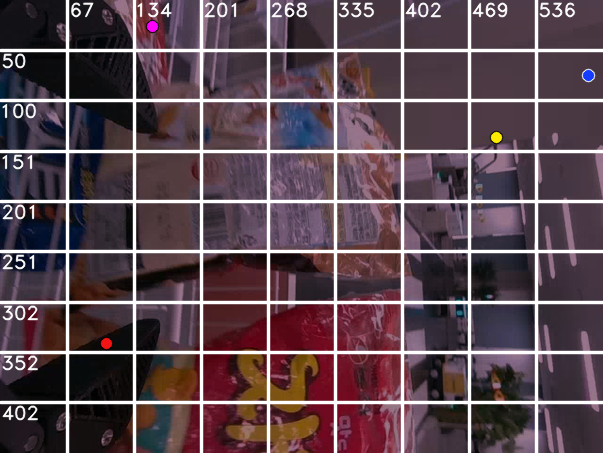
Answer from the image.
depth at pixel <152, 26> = 32.2 cm
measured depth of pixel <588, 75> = 138.2 cm
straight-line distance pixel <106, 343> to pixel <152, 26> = 29.4 cm
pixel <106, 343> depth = 13.3 cm
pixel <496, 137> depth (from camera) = 181.9 cm
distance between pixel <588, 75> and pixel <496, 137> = 47.2 cm
